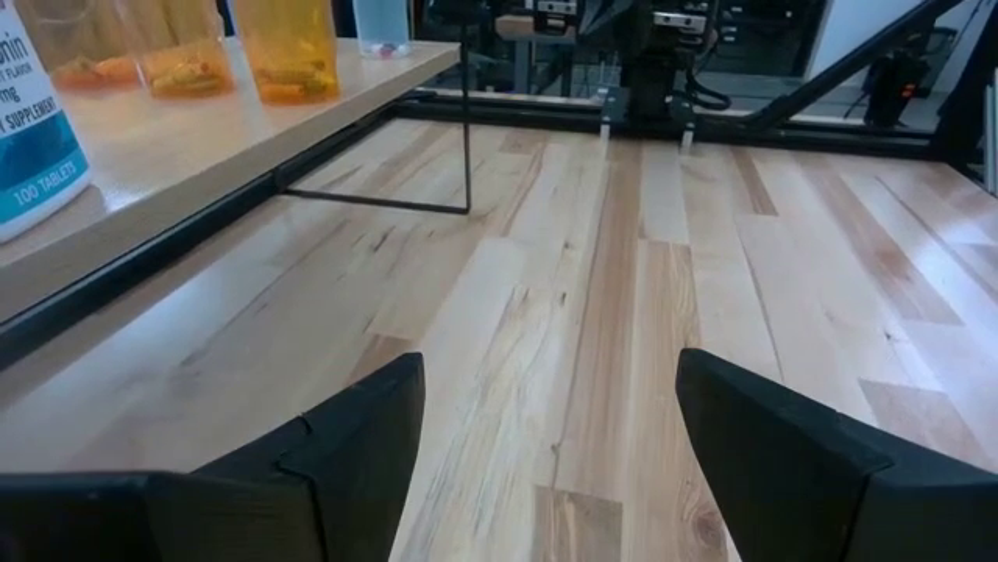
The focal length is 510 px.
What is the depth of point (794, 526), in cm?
6.9
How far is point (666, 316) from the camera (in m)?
0.349
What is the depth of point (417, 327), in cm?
33.7
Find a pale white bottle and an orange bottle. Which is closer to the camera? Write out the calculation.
Pale white bottle: pixel (42, 161), depth ~ 12.8 cm
Orange bottle: pixel (286, 28), depth ~ 24.4 cm
Comparison: 12.8 < 24.4
Answer: pale white bottle
